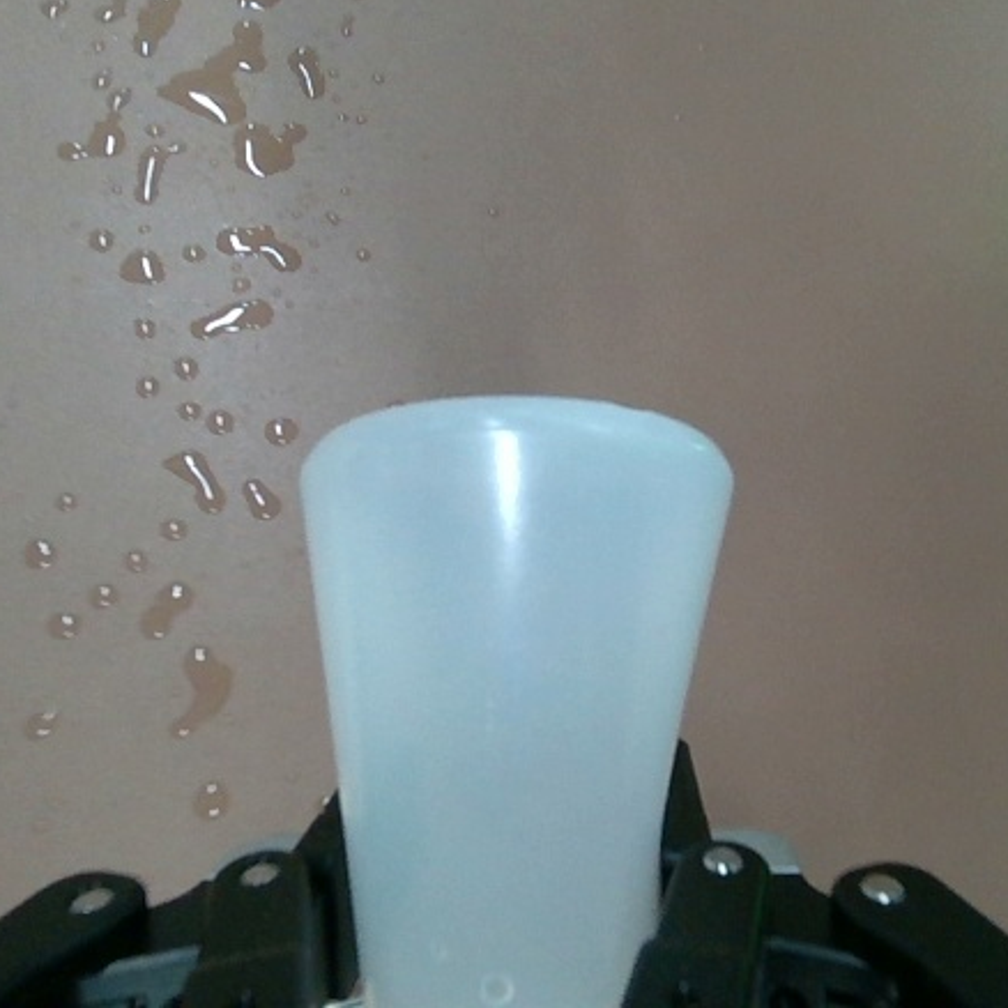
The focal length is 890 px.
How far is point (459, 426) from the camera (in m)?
0.116
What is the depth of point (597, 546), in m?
0.116
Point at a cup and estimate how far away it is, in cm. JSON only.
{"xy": [514, 548], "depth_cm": 11.3}
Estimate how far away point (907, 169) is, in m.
0.451
